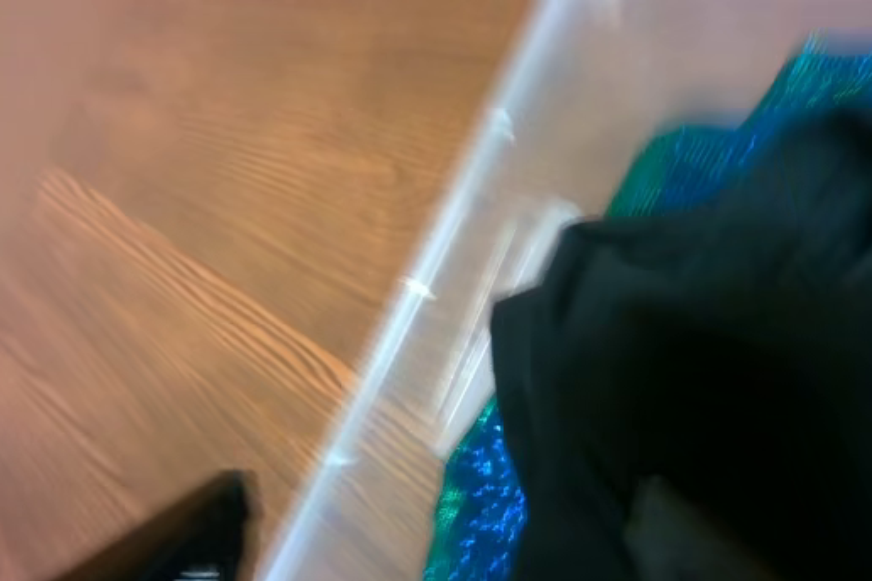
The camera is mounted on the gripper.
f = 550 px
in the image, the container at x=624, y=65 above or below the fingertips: above
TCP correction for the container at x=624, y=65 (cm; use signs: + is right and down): +9.5, -6.5
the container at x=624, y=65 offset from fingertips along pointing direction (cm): 25.0
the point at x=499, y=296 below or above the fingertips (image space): above
